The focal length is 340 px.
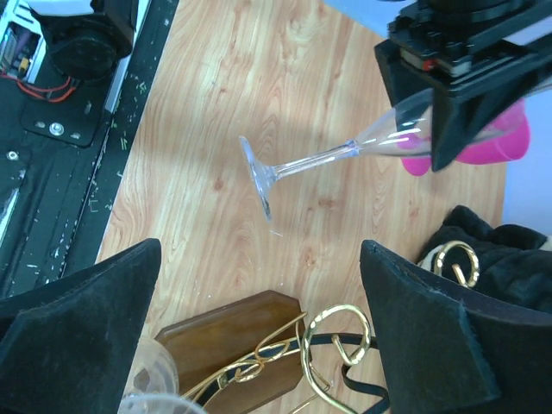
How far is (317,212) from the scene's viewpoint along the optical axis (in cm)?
50.5

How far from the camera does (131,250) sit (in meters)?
0.127

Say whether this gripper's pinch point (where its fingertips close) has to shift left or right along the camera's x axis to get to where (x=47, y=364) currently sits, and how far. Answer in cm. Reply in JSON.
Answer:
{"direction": "left", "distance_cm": 4.5}

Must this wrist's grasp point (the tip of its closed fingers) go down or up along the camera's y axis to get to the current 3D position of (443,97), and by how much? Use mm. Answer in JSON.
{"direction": "up", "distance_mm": 86}

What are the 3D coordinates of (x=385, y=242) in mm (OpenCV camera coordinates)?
(184, 63, 554)

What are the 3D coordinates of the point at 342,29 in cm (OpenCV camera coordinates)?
(11.6, -29.2, 55.5)

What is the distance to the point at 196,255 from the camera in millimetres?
425

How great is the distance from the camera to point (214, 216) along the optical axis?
1.440 ft

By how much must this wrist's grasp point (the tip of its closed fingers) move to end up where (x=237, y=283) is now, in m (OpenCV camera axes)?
(-0.041, 0.084, 0.295)

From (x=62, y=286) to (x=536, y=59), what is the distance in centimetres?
25.5

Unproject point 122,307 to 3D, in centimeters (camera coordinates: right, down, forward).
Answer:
(-5.1, 3.5, 11.3)

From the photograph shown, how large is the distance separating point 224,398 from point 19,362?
401mm

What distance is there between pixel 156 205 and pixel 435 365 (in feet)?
1.237

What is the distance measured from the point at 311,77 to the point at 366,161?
16.1 centimetres

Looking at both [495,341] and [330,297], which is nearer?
[495,341]

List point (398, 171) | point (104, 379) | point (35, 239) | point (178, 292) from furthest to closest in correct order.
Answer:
1. point (398, 171)
2. point (178, 292)
3. point (35, 239)
4. point (104, 379)

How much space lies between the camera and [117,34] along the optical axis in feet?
0.932

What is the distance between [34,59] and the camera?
37.1 cm

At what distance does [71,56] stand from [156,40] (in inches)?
6.33

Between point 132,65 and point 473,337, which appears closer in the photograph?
point 473,337

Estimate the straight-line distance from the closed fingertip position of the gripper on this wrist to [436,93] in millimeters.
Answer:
155

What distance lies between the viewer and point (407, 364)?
10.0 centimetres

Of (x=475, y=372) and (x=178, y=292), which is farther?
(x=178, y=292)

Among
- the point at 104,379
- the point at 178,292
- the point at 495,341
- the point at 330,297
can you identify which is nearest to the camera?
the point at 495,341

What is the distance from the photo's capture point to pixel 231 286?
1.444 ft

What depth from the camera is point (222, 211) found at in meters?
0.444

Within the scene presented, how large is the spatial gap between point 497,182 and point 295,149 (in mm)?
475
